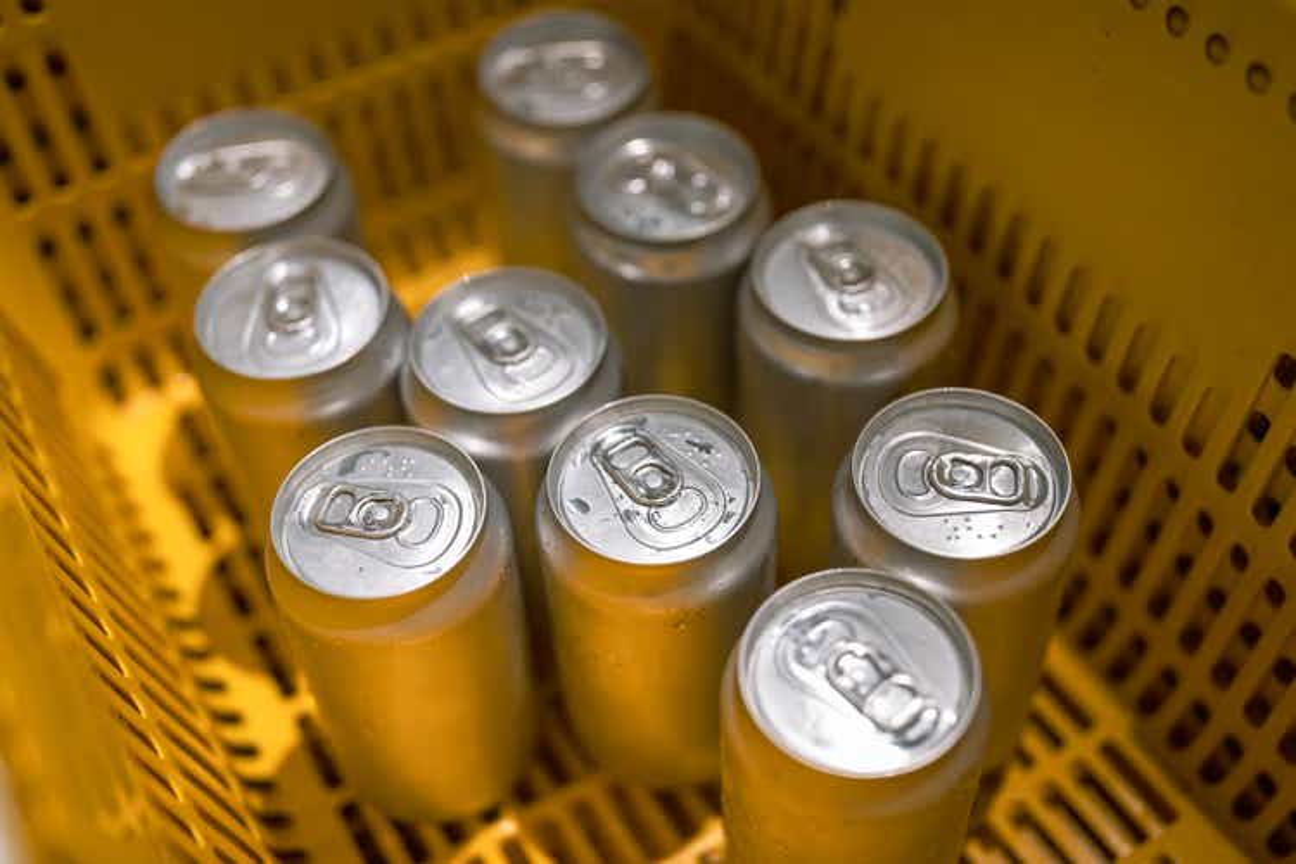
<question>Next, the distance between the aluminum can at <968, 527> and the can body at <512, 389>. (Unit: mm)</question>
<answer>125</answer>
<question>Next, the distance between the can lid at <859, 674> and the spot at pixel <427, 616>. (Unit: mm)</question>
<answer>103</answer>
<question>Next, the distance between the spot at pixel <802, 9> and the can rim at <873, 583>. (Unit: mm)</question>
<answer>209</answer>
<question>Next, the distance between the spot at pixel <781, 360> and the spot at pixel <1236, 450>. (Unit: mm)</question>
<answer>118</answer>
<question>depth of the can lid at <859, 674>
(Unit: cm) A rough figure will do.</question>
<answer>47</answer>
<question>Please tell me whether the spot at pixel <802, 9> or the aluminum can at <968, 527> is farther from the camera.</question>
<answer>spot at pixel <802, 9></answer>
